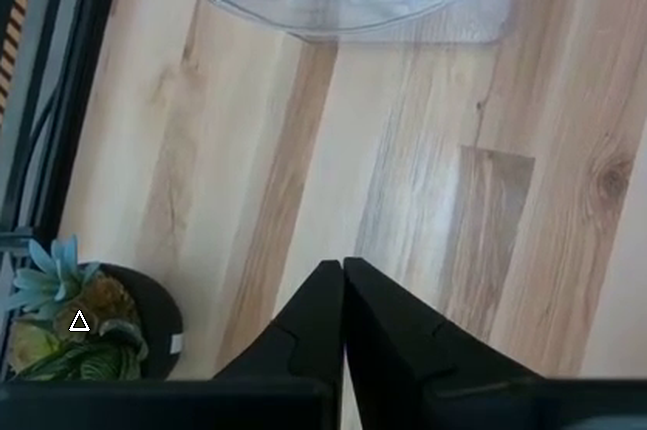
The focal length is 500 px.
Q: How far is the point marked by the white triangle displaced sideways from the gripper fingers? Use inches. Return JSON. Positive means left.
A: {"left_in": 5.1}
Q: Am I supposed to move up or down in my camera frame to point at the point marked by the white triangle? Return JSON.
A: {"value": "down"}
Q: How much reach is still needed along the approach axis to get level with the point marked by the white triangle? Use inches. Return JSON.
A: {"value_in": 5.6}
